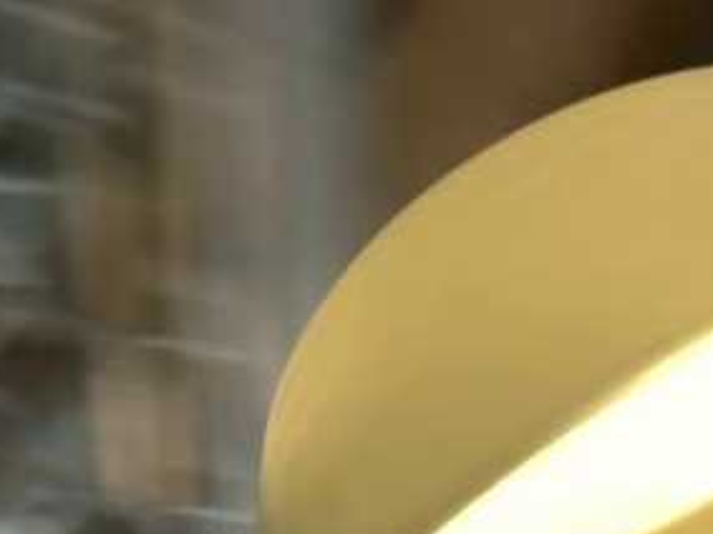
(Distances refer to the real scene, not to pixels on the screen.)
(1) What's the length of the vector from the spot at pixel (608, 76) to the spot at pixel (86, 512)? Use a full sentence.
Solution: A straight line from the spot at pixel (608, 76) to the spot at pixel (86, 512) would be 18.9 cm long.
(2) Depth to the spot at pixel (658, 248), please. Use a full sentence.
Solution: Relative to the camera, the spot at pixel (658, 248) sits at a depth of 7.2 cm.
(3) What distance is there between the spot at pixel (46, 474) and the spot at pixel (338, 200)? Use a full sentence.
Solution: The 3D distance between the spot at pixel (46, 474) and the spot at pixel (338, 200) comes to 12.0 cm.
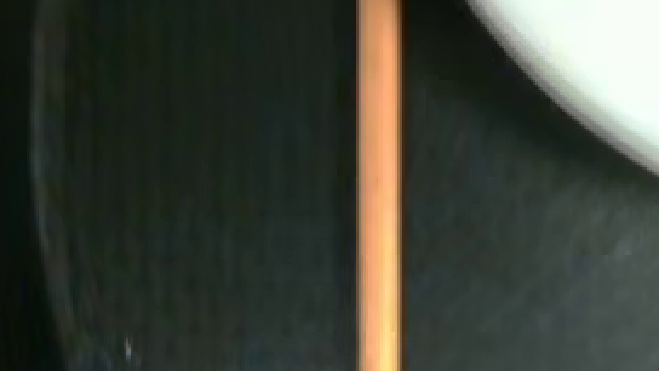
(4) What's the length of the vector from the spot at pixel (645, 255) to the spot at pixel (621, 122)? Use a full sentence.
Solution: A straight line from the spot at pixel (645, 255) to the spot at pixel (621, 122) would be 2.8 cm long.
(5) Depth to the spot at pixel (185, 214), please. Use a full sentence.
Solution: Relative to the camera, the spot at pixel (185, 214) sits at a depth of 15.8 cm.
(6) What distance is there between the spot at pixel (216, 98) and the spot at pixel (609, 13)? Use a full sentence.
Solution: The 3D distance between the spot at pixel (216, 98) and the spot at pixel (609, 13) comes to 7.6 cm.
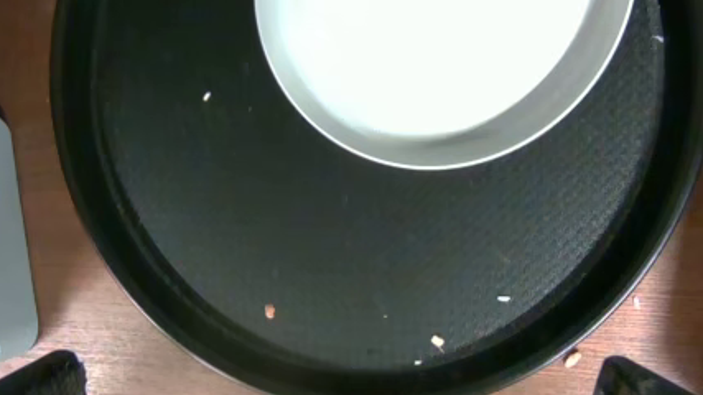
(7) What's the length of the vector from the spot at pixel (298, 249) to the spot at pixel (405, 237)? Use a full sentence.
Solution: A straight line from the spot at pixel (298, 249) to the spot at pixel (405, 237) would be 6.6 cm long.
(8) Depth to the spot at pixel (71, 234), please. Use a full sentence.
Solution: Relative to the camera, the spot at pixel (71, 234) sits at a depth of 36.8 cm.
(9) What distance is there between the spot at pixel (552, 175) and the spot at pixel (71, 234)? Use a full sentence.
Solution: The 3D distance between the spot at pixel (552, 175) and the spot at pixel (71, 234) comes to 31.5 cm.
